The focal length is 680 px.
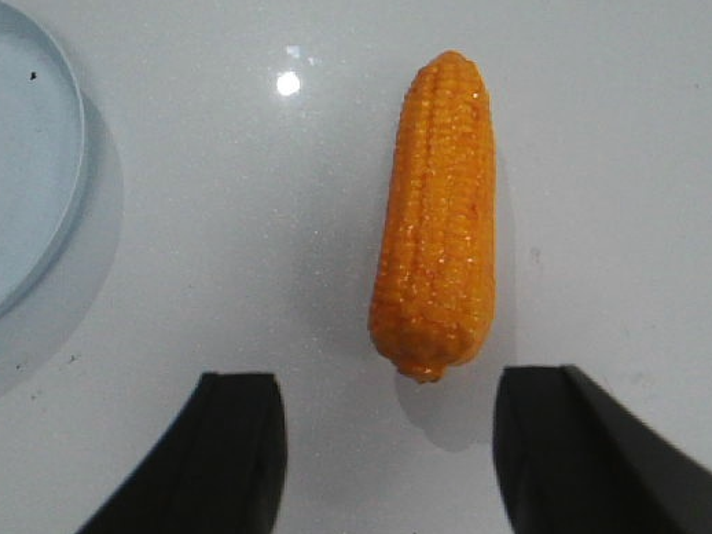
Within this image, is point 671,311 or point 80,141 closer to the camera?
point 671,311

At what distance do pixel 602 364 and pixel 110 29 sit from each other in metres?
0.277

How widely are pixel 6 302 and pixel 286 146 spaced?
0.137m

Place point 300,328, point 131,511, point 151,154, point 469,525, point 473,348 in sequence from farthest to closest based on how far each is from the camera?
point 151,154
point 300,328
point 469,525
point 473,348
point 131,511

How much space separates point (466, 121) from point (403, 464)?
0.137 metres

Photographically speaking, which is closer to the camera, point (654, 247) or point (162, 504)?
point (162, 504)

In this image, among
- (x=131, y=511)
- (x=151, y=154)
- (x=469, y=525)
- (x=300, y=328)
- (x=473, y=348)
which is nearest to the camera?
(x=131, y=511)

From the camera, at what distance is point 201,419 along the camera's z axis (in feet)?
0.323

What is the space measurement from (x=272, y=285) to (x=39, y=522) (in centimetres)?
12.9

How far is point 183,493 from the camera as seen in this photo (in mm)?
84

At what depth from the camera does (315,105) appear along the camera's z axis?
31.4 centimetres

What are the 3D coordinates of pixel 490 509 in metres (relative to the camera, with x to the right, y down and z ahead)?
(0.051, 0.092, 0.262)

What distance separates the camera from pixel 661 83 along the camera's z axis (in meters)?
0.300

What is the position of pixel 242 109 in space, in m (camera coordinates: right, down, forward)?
(-0.053, -0.074, 0.317)

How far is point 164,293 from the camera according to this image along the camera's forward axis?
11.68 inches

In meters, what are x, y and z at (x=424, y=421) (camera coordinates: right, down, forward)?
(0.027, 0.062, 0.273)

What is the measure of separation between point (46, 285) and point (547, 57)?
24.8 cm

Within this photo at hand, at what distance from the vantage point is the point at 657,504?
0.076 meters

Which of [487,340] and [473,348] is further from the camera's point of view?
[487,340]

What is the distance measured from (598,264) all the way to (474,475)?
0.327 ft

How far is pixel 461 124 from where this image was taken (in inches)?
10.31

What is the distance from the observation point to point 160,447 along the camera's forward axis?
9.2 cm

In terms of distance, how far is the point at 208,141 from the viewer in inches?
12.37
